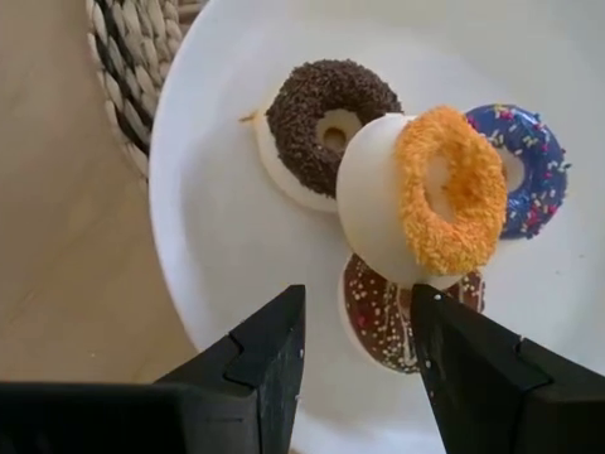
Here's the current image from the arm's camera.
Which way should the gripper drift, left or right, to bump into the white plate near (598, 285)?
right
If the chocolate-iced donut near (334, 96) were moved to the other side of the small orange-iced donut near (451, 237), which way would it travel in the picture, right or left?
right
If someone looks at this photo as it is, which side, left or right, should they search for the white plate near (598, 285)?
right
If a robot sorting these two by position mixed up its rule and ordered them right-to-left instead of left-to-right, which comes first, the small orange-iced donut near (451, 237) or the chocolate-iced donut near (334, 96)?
the small orange-iced donut
